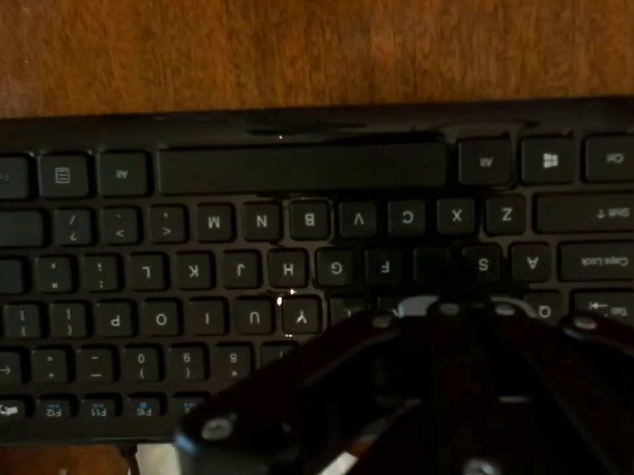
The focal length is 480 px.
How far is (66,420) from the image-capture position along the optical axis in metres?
0.213

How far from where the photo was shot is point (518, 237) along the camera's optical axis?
0.595ft

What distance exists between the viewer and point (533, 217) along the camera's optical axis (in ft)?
0.588

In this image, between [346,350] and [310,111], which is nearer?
[346,350]

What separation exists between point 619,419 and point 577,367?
17 mm

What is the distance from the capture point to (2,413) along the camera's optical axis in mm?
211

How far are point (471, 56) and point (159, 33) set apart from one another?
126 mm

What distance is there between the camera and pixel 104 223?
199 millimetres

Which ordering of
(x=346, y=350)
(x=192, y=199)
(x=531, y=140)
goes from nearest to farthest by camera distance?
(x=346, y=350) → (x=531, y=140) → (x=192, y=199)

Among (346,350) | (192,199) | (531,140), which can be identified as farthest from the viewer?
(192,199)

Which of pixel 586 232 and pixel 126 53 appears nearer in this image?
pixel 586 232

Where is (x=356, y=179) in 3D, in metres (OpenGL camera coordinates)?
(0.015, 0.022, -0.185)

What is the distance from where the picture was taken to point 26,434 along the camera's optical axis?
8.50 inches

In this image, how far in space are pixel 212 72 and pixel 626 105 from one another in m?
0.162

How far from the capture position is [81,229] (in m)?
0.201

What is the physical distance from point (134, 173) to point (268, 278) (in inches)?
2.61

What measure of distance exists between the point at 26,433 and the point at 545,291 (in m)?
0.222

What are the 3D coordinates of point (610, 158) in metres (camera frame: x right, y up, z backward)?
(0.110, 0.030, -0.173)

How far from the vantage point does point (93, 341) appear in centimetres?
20.8

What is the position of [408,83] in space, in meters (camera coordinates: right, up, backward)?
(0.037, 0.062, -0.193)

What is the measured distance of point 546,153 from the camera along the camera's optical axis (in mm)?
175

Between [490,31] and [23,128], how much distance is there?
7.47 inches

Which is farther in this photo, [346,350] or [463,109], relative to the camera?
[463,109]
